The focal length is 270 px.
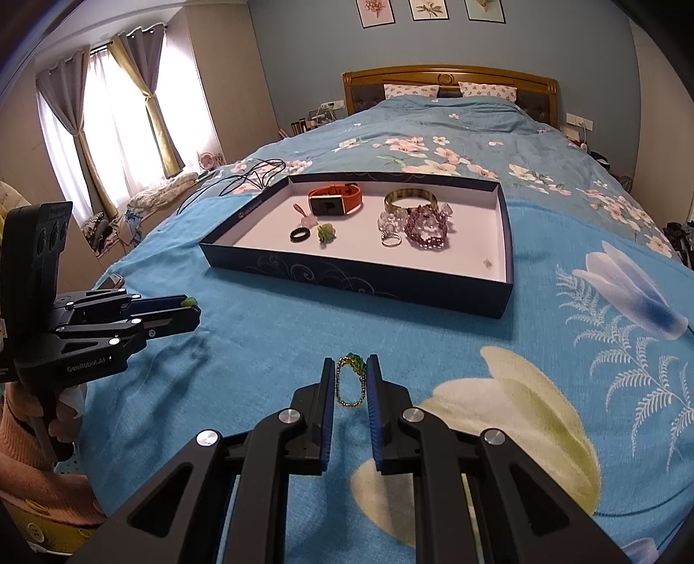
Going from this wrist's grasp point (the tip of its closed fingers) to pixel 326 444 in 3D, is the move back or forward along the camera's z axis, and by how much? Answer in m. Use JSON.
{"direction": "back", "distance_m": 0.055}

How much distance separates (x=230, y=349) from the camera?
0.604 feet

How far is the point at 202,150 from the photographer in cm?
205.7

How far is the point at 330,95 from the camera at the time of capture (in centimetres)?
199.5

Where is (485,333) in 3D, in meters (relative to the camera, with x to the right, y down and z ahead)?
(0.089, 0.022, 0.157)

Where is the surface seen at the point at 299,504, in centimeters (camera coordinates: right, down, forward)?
(-2.5, 10.2, 10.3)

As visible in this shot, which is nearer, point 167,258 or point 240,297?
point 240,297

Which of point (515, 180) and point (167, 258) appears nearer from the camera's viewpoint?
point (167, 258)

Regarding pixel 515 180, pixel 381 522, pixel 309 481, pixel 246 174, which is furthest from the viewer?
pixel 246 174

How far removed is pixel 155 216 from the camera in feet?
5.333

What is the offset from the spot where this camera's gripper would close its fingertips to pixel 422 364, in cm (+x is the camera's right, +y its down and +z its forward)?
(4.3, 0.1, 2.2)

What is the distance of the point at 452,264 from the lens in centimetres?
20.9

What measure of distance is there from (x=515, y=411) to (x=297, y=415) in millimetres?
116

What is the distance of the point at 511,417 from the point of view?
0.375 feet

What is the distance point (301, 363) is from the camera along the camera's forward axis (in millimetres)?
167

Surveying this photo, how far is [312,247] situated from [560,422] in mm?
251

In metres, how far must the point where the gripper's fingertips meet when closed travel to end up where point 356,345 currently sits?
0.041

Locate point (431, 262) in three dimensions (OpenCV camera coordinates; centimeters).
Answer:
(7.0, -3.2, 21.5)

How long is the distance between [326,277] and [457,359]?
0.114m

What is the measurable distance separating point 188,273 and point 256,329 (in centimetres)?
15.5

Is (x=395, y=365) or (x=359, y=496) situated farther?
(x=395, y=365)

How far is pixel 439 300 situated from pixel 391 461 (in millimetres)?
127

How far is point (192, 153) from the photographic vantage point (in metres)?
2.005

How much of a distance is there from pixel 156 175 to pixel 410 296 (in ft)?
8.956

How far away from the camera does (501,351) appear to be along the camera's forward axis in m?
0.145

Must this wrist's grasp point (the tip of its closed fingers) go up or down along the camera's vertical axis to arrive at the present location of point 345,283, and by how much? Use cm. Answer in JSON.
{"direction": "up", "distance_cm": 5.0}

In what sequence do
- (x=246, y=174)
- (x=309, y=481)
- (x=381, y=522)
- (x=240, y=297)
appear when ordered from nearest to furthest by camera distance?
(x=381, y=522) → (x=309, y=481) → (x=240, y=297) → (x=246, y=174)
